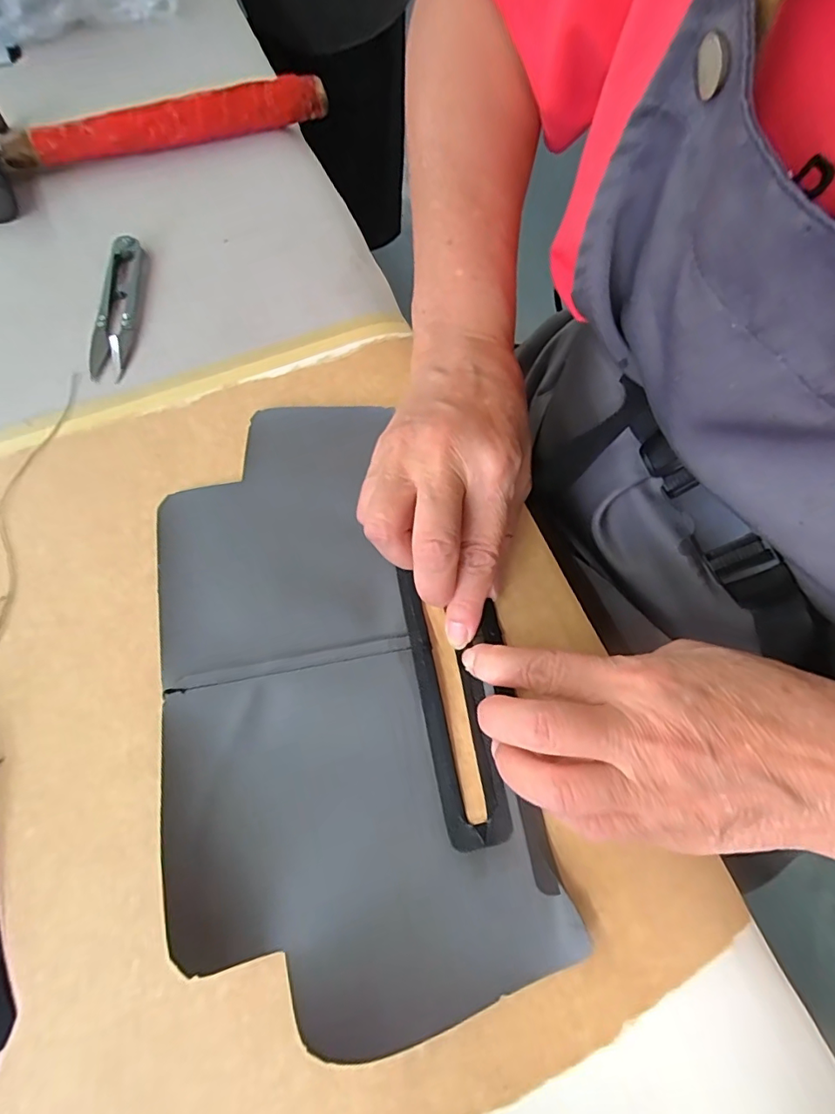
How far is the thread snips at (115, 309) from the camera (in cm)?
30.7
